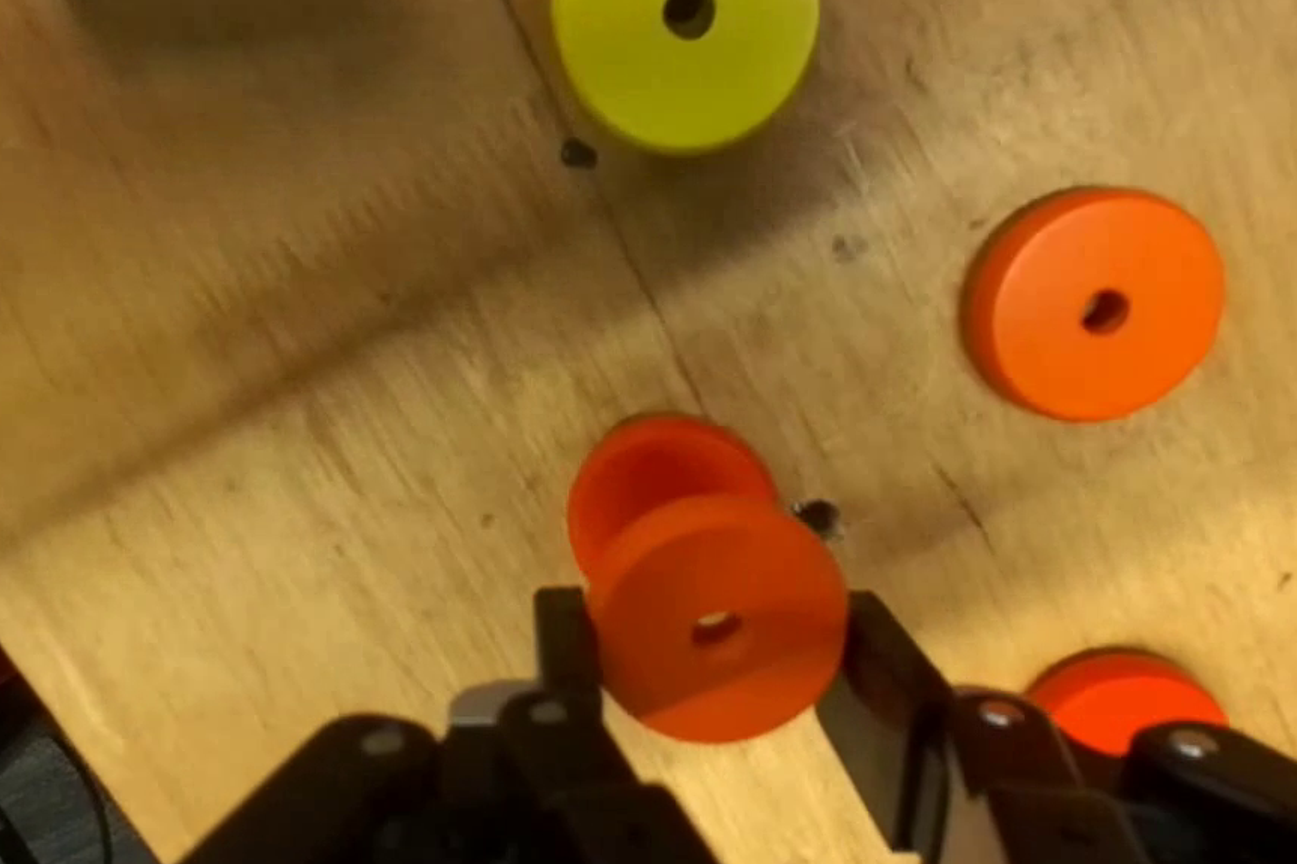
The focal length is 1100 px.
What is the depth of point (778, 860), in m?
0.224
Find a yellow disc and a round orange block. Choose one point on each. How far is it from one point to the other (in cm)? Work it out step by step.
Yellow disc: at (686, 59), depth ≈ 15.5 cm
Round orange block: at (718, 619), depth ≈ 15.6 cm
Offset in the image plane ≈ 7.9 cm
Depth offset = 15.6 - 15.5 = 0.1 cm
Distance = √(offset in the image plane² + depth offset²) = √(7.9² + 0.1²) = 7.9 cm
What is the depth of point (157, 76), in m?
0.179
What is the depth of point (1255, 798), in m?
0.110
